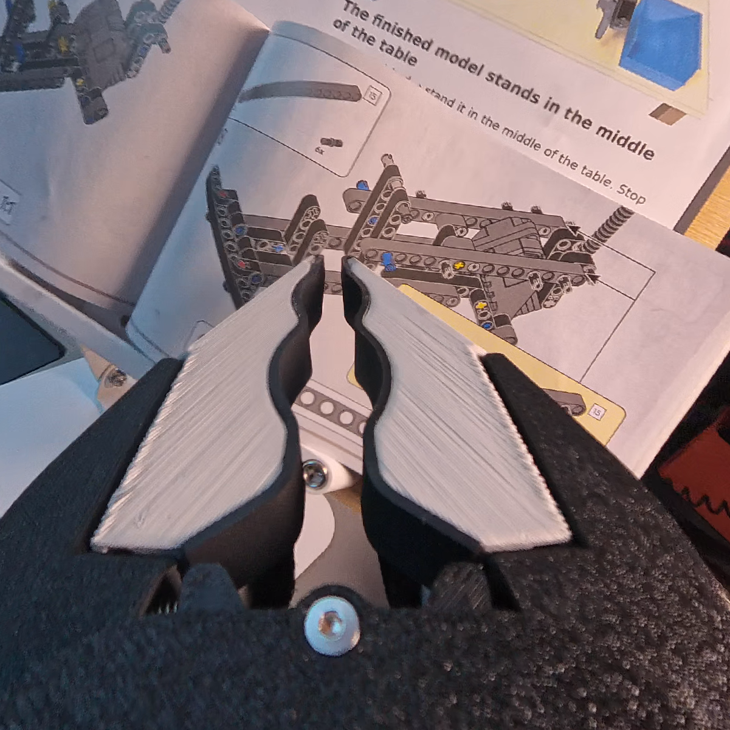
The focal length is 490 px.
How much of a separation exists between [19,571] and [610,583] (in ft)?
0.238

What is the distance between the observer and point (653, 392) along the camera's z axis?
0.562 feet

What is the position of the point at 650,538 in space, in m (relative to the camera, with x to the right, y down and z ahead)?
(0.037, 0.022, 0.070)

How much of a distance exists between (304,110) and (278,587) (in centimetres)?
26.7

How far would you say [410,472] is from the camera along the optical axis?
0.076 m

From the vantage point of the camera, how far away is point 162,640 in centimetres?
5.3

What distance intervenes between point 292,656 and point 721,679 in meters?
0.045

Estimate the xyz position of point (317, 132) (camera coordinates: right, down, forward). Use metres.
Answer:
(-0.017, -0.080, 0.158)

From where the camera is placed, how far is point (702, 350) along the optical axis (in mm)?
167

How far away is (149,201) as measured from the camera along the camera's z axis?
179 millimetres

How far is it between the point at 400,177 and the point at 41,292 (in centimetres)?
14.5

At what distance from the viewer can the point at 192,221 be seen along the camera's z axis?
0.171 m

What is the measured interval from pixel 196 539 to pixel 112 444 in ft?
0.077

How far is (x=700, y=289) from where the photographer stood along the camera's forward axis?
0.162 meters

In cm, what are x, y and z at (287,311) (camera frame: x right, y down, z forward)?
(-1.8, -1.3, 10.8)

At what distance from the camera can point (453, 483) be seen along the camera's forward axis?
75 millimetres

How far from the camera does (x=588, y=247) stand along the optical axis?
6.37 inches
